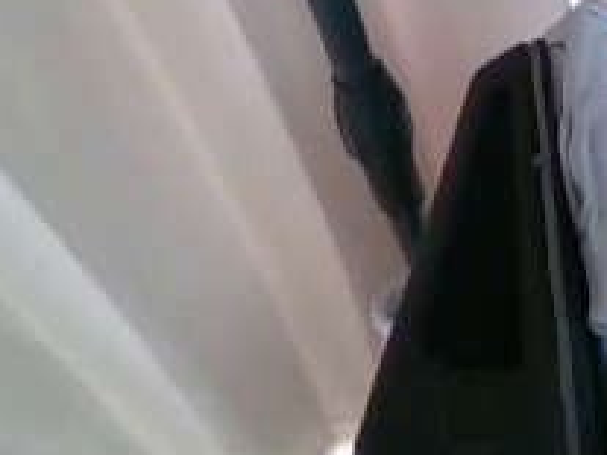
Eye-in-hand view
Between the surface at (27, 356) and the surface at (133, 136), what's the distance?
10.9 inches
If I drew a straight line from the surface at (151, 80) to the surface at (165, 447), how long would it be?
20.4 inches
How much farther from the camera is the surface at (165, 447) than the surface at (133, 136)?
14.6 inches
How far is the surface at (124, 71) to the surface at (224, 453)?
19.1 inches
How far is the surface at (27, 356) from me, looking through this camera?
35.7 inches
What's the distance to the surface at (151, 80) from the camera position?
27.8 inches
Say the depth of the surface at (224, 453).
40.6 inches
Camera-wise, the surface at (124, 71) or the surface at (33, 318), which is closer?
the surface at (124, 71)
